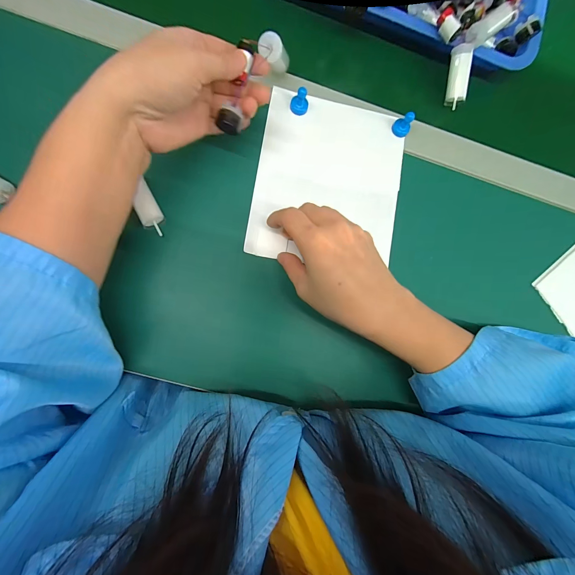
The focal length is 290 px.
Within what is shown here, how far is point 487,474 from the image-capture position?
0.183 m

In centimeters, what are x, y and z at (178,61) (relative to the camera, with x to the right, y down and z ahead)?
(-7.1, -14.6, 18.6)

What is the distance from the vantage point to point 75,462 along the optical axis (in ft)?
0.556

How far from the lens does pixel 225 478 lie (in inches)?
7.03

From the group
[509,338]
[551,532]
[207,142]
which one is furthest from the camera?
[207,142]

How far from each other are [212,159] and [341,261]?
0.577 feet

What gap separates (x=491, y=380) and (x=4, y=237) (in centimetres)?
34.3

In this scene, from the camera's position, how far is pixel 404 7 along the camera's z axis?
0.303 metres

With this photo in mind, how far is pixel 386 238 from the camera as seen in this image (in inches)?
11.98

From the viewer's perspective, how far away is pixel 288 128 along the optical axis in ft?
0.989

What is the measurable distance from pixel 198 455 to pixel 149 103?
0.231 meters

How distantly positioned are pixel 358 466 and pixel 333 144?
30.1 cm

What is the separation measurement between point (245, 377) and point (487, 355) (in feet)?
0.690

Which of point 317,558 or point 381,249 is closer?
point 317,558

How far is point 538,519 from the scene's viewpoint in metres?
0.156

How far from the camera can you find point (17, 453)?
152mm

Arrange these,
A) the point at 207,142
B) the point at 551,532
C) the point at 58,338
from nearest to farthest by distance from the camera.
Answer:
the point at 551,532 → the point at 58,338 → the point at 207,142

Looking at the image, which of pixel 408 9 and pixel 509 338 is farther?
pixel 408 9

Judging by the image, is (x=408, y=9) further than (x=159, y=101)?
Yes

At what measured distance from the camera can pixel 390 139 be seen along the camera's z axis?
31.6 centimetres

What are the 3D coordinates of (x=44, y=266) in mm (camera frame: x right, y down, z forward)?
(-150, -13, 177)

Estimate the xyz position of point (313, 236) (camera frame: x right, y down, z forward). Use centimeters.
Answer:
(1.9, -3.8, 21.1)

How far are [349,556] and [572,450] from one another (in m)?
0.139
